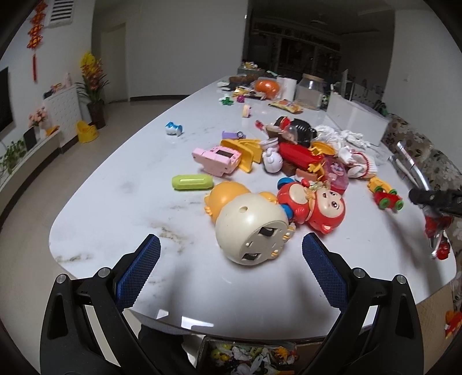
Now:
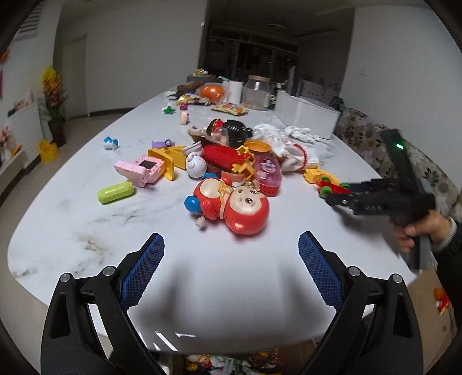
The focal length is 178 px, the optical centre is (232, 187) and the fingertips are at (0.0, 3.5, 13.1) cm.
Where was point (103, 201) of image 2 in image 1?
[177, 187]
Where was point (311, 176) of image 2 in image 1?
[374, 186]
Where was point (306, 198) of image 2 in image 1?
[366, 204]
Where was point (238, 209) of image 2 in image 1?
[326, 213]
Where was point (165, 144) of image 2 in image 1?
[236, 136]
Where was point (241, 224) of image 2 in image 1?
[329, 226]
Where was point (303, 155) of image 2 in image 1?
[366, 163]
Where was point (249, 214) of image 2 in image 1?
[335, 217]
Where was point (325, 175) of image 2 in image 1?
[384, 185]
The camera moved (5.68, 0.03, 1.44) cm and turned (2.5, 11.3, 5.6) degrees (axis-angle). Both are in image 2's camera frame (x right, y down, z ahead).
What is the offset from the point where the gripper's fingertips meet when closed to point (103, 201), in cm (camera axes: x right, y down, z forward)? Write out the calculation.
Match in image 1: (177, 187)
Lens distortion: too large to triangulate
Depth by eye: about 18.2 cm
Right of the camera: about -16.4 cm
Down from the camera: about 1.8 cm
From the fingertips = (right, down, depth) - fingertips = (-16.4, 1.8, 18.2) - (0.0, 3.5, 13.1) = (-16.4, -1.7, 5.1) cm
Would closing now pinch that exact spot? no
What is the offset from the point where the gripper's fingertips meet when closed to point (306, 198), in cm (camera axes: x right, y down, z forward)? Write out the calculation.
Match in image 1: (366, 204)
Lens distortion: too large to triangulate
Depth by eye: about 25.6 cm
Right of the camera: about 11.5 cm
Down from the camera: about 1.7 cm
From the fingertips = (right, down, depth) - fingertips = (11.5, 1.7, 25.6) - (0.0, 3.5, 13.1) = (11.5, -1.8, 12.5) cm
Would closing now pinch that exact spot? no
